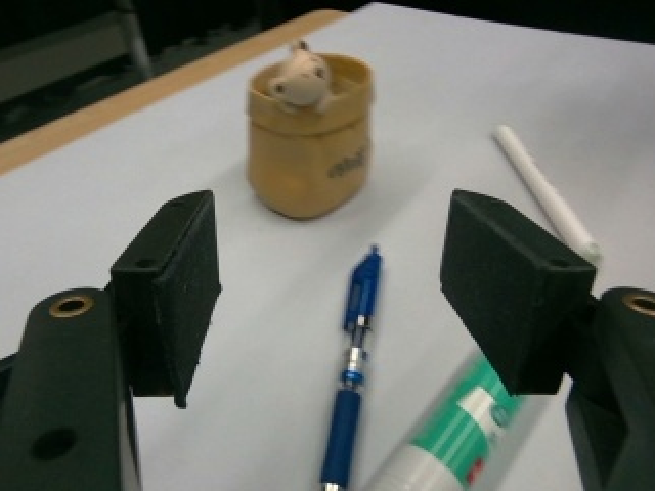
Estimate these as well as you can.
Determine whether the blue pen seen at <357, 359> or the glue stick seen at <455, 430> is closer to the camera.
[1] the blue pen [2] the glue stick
2
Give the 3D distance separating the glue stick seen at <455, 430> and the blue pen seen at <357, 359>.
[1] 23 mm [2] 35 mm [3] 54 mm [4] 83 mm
3
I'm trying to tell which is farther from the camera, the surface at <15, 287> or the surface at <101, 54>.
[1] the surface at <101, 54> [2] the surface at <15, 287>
1
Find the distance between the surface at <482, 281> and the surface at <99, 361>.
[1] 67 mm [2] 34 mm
1
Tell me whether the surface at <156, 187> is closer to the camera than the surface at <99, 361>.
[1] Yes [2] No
2
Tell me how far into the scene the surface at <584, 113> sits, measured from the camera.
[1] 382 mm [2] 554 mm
1
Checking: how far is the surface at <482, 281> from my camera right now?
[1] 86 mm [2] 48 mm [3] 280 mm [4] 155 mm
1
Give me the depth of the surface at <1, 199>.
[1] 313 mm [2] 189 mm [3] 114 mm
1
